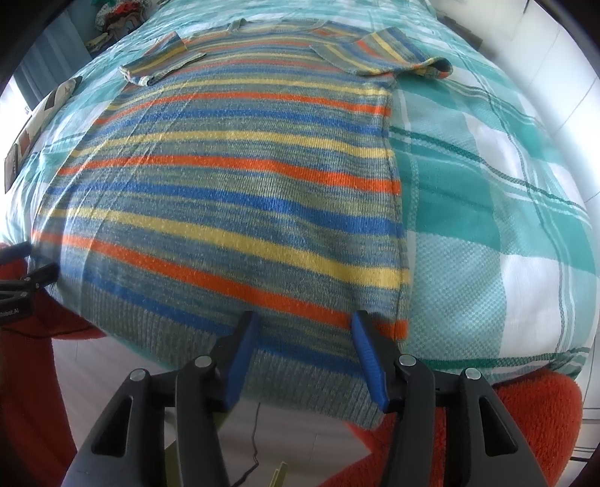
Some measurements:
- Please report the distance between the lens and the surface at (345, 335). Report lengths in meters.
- 0.107 meters.
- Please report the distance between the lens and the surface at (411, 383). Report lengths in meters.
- 0.062 meters.
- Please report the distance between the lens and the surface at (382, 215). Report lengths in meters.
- 0.123 meters.
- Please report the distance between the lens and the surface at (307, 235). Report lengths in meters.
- 0.120 meters.
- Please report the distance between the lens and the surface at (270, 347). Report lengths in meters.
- 0.106 meters.
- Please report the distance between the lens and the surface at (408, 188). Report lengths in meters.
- 0.131 meters.
